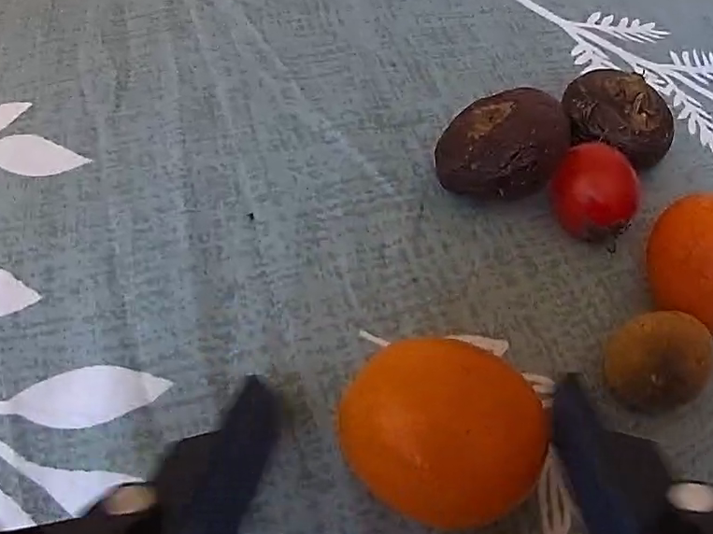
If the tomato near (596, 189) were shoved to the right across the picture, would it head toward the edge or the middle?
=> The edge
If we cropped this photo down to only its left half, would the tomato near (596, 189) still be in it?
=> No
